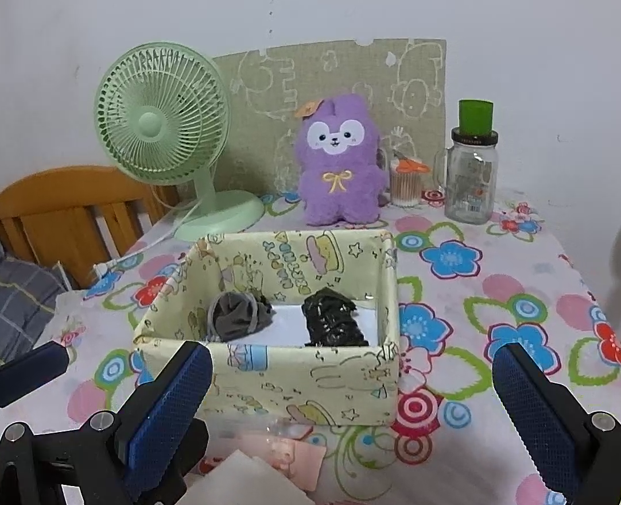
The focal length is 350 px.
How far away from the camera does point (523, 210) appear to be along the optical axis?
1.706 feet

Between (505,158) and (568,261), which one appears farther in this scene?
(505,158)

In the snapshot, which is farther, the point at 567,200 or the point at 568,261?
the point at 567,200

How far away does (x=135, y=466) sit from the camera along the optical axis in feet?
0.206

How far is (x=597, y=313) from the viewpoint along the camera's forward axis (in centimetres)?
30.3

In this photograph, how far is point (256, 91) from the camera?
0.600 meters

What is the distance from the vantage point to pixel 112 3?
1.730 feet

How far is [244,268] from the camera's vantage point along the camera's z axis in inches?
14.39

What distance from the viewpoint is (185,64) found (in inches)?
15.62

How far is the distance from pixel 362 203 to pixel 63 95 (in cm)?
77.7

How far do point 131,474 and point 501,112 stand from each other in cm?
67.1

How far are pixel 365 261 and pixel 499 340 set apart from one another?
0.518ft

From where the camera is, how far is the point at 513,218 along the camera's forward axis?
50.2 centimetres

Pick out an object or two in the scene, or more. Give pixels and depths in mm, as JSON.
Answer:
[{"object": "counter", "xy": [527, 313], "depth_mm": 330}]

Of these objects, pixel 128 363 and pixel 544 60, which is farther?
pixel 544 60

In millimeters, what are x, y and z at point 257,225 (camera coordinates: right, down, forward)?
(-90, -45, 595)

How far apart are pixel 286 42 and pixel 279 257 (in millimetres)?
416

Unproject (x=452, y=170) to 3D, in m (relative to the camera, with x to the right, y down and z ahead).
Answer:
(0.210, -0.122, 0.486)
